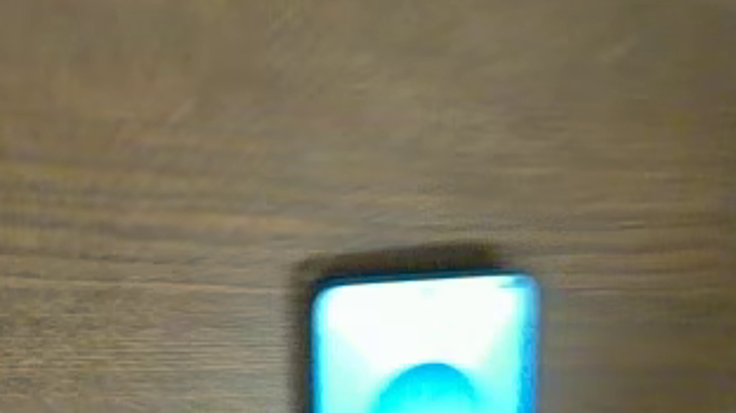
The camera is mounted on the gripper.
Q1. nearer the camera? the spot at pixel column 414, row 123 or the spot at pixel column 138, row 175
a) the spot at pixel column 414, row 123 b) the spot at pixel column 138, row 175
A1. b

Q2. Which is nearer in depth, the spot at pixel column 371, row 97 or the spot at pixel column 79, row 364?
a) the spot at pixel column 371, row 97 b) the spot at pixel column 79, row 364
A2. b

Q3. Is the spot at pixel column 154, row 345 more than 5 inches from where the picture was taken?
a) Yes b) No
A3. a

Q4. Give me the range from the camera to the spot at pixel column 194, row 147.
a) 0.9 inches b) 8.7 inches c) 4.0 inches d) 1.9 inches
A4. b

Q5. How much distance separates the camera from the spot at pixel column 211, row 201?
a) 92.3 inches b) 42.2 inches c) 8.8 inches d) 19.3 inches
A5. c

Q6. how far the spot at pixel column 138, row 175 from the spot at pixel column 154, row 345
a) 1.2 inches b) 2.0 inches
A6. b

